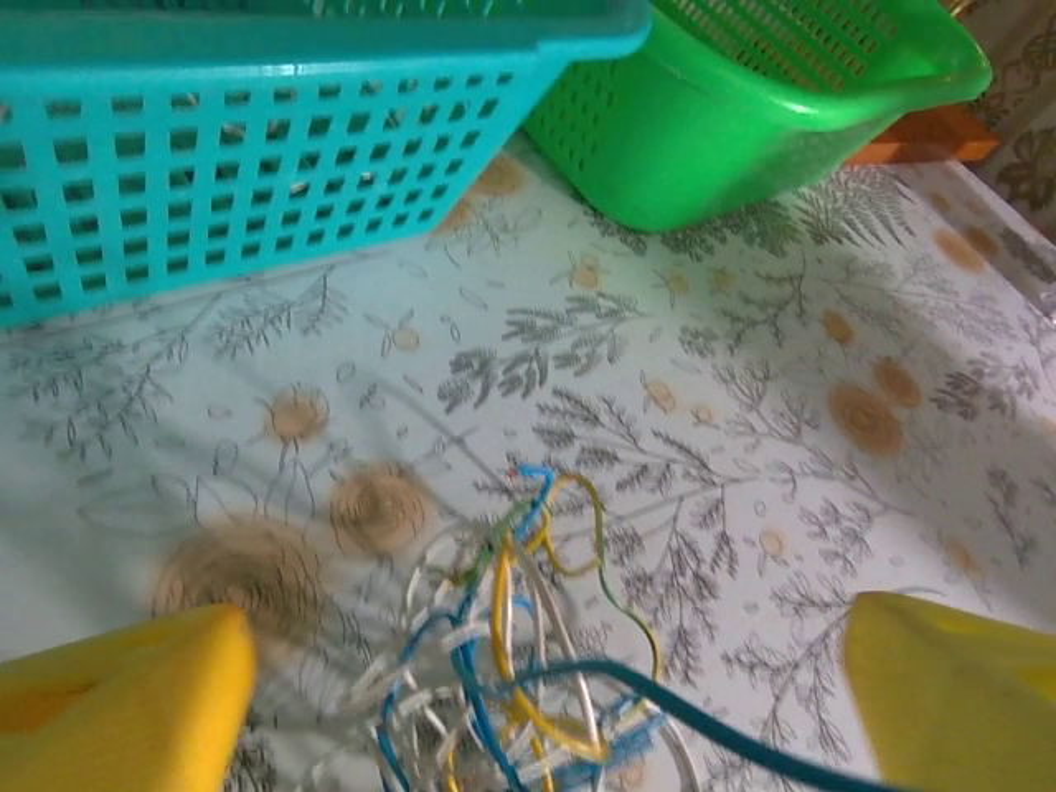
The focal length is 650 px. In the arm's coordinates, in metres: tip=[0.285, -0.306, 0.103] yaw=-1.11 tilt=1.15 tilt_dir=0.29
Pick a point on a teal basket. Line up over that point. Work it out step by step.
Teal basket: pixel (192, 141)
Going straight down, the gripper lands at: (423, 740)
Error right in the picture ≈ -0.079 m
Error up in the picture ≈ 0.100 m
Picture right, in the arm's axes = (cos(yaw), sin(yaw)) = (cos(-1.11), sin(-1.11)) = (0.445, -0.896)
Picture up, in the arm's axes = (-sin(yaw), cos(yaw)) = (0.896, 0.445)
Move = error right × picture right + error up × picture up = -0.079 × (0.445, -0.896) + 0.100 × (0.896, 0.445) = (0.054, 0.115) m
Target = tip + move = (0.285, -0.306) + (0.054, 0.115) = (0.339, -0.191) m
Length of the move = √(0.054² + 0.115²) = 0.127 m
Already lined up (within 0.02 m)? 0.127 ≥ 0.02, so no
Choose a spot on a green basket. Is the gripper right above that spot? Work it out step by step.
Green basket: pixel (749, 98)
Going straight down, the gripper lands at: (423, 740)
Error right in the picture ≈ 0.067 m
Error up in the picture ≈ 0.174 m
Picture right, in the arm's axes = (cos(yaw), sin(yaw)) = (cos(-1.11), sin(-1.11)) = (0.445, -0.896)
Picture up, in the arm's axes = (-sin(yaw), cos(yaw)) = (0.896, 0.445)
Move = error right × picture right + error up × picture up = 0.067 × (0.445, -0.896) + 0.174 × (0.896, 0.445) = (0.186, 0.017) m
Target = tip + move = (0.285, -0.306) + (0.186, 0.017) = (0.471, -0.289) m
Length of the move = √(0.186² + 0.017²) = 0.187 m
Lined up (within 0.02 m)? 0.187 ≥ 0.02, so no
